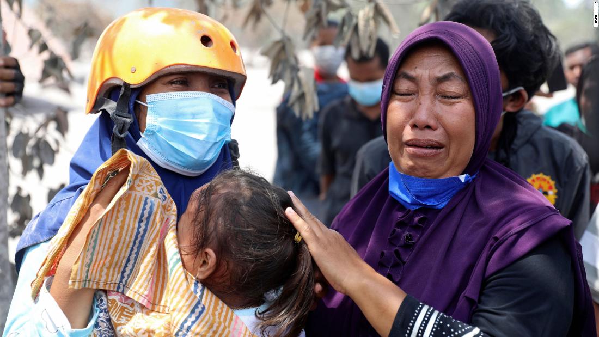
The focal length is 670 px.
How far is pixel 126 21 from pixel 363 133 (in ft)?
9.88

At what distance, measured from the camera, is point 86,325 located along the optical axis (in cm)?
185

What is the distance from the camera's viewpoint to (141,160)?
1.90 metres

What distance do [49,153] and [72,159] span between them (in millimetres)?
1546

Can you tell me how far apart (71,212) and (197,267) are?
15.0 inches

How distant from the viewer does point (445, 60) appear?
6.61 feet

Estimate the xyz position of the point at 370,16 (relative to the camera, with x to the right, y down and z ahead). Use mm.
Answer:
(398, -855, 3764)

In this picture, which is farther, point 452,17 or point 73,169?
point 452,17

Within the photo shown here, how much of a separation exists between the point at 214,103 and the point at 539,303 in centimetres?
129

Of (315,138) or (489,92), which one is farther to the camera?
(315,138)

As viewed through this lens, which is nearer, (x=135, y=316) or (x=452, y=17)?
(x=135, y=316)

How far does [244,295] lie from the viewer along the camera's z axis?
1.97 meters

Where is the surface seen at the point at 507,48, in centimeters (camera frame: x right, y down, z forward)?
(85, -49, 275)

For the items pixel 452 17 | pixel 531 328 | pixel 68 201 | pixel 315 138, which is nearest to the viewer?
pixel 531 328

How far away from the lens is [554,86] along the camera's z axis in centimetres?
363

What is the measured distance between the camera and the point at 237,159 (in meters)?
2.65

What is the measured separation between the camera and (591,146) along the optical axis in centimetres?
466

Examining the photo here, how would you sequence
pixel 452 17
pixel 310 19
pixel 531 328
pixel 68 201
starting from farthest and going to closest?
pixel 310 19, pixel 452 17, pixel 68 201, pixel 531 328

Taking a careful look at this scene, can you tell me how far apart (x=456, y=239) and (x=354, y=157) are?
10.7ft

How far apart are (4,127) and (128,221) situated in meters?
1.41

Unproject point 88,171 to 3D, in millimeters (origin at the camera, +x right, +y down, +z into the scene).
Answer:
(-694, 9, 2209)

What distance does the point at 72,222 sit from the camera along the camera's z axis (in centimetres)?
181

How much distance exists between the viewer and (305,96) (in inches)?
148
